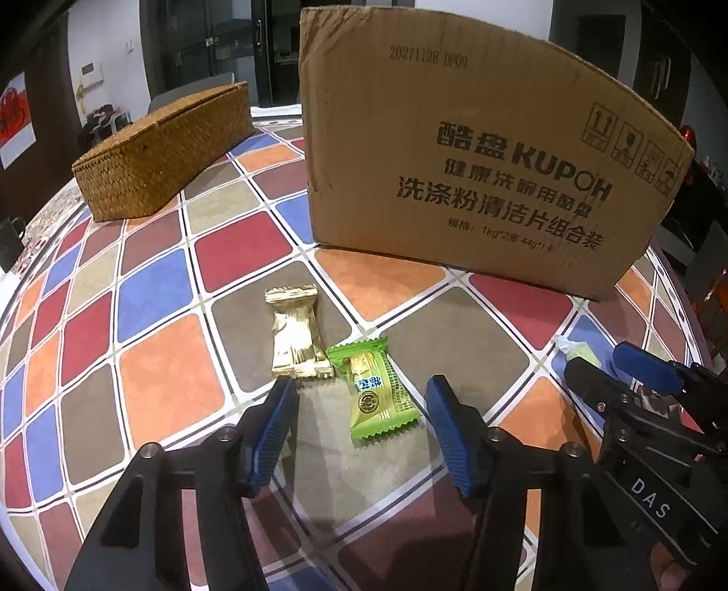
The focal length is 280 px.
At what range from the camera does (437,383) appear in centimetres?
11.0

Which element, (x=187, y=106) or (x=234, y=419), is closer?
(x=234, y=419)

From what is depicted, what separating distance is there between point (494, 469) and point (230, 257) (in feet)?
0.635

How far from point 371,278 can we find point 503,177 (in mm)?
98

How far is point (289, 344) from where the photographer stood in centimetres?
13.2

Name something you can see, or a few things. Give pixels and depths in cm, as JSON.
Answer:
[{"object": "green-wrapped snack", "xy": [376, 391], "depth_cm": 11.5}, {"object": "tall cardboard box", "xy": [478, 155], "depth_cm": 11.0}, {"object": "candy", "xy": [578, 350], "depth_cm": 13.1}, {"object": "woven basket box", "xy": [169, 155], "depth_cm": 21.3}, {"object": "gold-wrapped snack", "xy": [296, 334], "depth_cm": 13.4}]

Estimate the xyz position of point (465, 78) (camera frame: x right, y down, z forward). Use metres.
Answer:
(0.044, -0.097, 0.082)

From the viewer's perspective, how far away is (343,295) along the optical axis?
0.534 feet

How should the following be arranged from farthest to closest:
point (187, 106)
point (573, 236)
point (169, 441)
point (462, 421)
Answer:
point (187, 106), point (573, 236), point (169, 441), point (462, 421)

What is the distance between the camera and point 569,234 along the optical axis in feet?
0.421

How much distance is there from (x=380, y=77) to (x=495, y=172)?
71 millimetres

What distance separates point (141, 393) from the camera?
0.118m

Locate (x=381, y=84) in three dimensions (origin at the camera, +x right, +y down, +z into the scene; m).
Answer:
(0.009, -0.098, 0.092)

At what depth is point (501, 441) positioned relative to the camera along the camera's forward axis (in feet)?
0.229

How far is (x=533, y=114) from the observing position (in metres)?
0.084

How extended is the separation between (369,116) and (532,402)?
16.5cm

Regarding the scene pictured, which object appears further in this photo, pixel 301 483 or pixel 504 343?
pixel 504 343

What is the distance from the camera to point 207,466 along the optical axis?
0.059 meters
